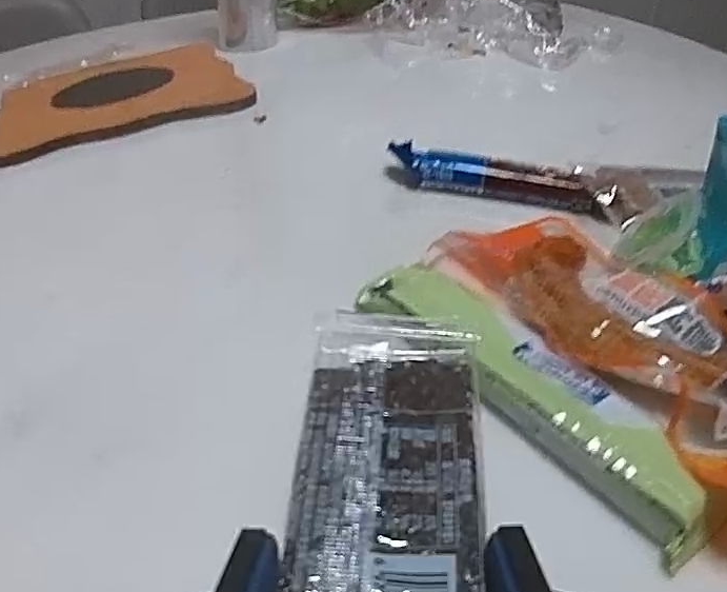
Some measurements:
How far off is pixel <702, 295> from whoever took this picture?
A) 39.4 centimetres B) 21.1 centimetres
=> B)
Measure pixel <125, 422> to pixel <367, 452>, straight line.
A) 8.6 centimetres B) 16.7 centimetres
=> A)
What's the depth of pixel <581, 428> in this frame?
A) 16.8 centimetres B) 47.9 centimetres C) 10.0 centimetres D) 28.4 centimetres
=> A)
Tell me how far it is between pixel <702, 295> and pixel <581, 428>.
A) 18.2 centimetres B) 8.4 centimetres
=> B)
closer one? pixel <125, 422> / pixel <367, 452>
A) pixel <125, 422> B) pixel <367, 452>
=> B)
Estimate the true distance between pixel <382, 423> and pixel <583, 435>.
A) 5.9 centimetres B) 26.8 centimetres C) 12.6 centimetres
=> A)
